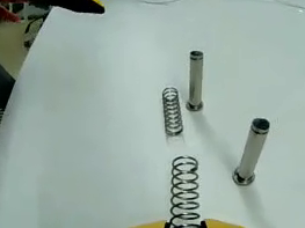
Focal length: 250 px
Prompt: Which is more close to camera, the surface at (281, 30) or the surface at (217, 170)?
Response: The surface at (217, 170)

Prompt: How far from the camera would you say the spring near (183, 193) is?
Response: 169 millimetres

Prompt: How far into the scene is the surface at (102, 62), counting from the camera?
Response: 318 millimetres

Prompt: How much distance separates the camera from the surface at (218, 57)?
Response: 306 millimetres

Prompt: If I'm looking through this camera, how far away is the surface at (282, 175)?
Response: 169 millimetres

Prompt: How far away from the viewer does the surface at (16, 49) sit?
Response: 2259 millimetres

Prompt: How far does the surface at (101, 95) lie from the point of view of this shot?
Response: 262 millimetres

